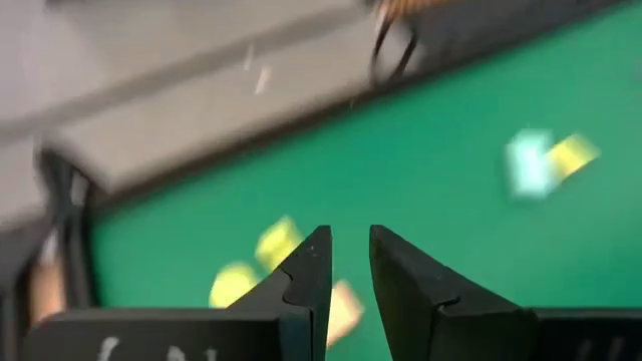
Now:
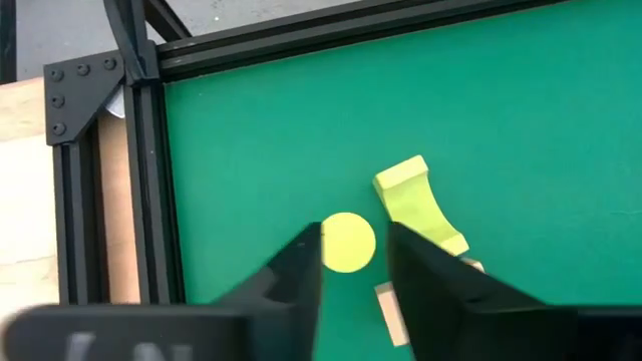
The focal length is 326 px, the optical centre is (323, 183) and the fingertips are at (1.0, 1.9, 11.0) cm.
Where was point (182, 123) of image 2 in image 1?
[107, 248]
